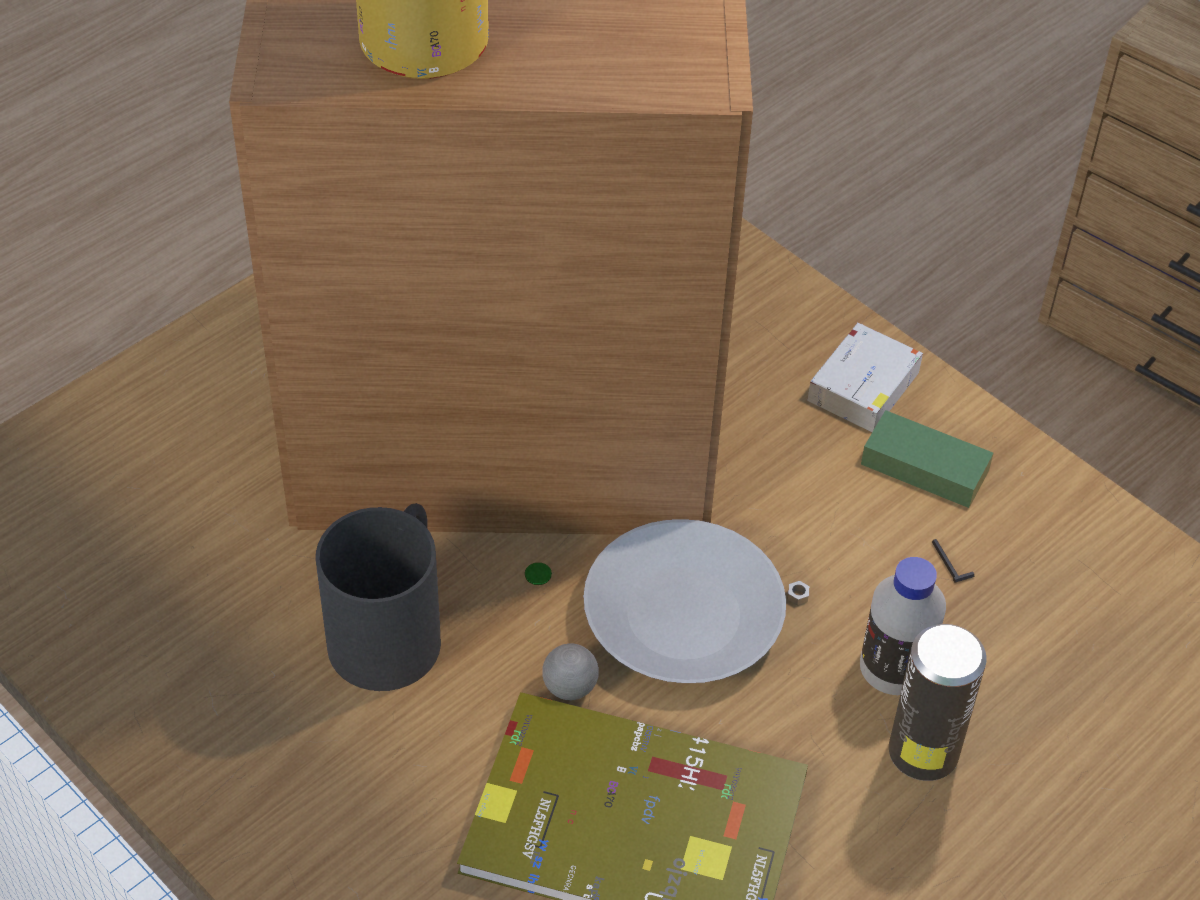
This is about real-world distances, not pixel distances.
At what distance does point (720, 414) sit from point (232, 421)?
43.9 centimetres

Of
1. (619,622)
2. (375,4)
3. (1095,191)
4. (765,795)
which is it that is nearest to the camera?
(375,4)

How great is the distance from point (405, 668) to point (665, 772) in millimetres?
213

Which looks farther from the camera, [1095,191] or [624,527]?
[1095,191]

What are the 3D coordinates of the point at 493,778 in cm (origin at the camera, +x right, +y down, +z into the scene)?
(-7.8, 24.1, 155.3)

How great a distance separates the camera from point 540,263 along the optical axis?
148.7 cm

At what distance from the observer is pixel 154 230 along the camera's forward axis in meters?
3.266

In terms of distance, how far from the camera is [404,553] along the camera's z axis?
63.80 inches

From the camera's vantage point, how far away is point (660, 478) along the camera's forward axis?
166.8cm

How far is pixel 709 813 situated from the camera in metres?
1.539

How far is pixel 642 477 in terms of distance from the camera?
5.468 ft

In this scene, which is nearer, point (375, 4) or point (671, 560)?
point (375, 4)

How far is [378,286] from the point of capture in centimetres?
150.4

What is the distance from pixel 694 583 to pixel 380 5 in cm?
55.6

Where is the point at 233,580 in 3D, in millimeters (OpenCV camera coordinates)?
(-291, 104, 1683)

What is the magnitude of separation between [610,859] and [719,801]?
0.306ft

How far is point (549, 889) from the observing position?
1502mm
